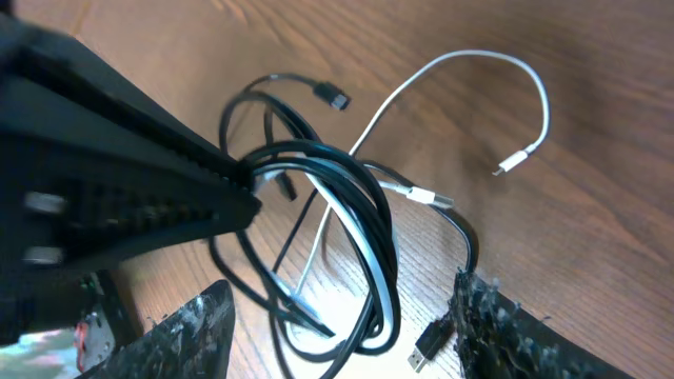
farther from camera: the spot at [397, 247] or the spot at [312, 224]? the spot at [312, 224]
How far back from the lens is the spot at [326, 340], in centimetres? Estimated at 28.6 cm.
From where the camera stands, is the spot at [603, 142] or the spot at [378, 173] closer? Going with the spot at [603, 142].
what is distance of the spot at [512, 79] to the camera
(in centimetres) Close to 25.1 cm.
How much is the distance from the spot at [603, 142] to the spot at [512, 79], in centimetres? approx 7.4 cm
